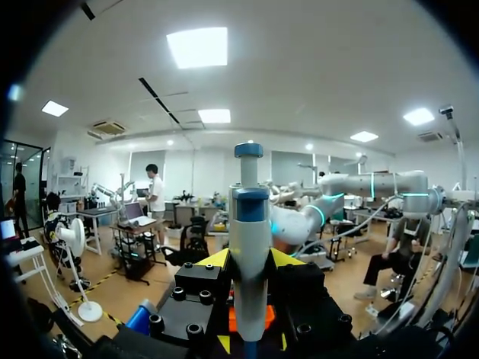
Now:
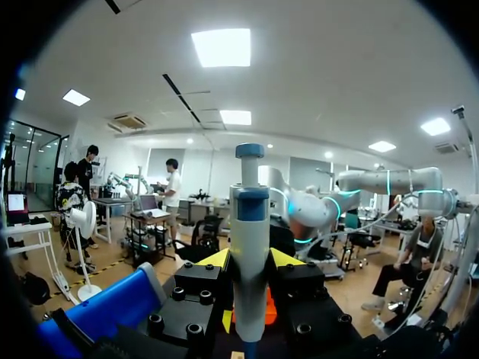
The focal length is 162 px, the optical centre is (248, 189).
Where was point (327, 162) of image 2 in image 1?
[309, 154]
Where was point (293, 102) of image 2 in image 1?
[272, 98]
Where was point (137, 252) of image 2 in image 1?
[128, 262]
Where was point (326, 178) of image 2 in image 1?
[308, 172]
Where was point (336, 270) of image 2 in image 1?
[326, 262]
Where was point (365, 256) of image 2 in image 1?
[353, 245]
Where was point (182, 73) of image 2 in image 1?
[158, 76]
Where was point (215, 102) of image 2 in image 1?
[193, 102]
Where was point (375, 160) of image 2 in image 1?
[357, 149]
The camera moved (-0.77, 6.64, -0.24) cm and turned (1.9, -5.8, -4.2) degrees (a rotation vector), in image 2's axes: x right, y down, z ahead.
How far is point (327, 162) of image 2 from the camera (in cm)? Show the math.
In image 1: (309, 154)
Lens distortion: too large to triangulate
Depth by eye ~ 533.8 cm
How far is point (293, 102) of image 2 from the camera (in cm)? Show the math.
In image 1: (272, 98)
Lens distortion: too large to triangulate
Depth by eye ~ 228.2 cm
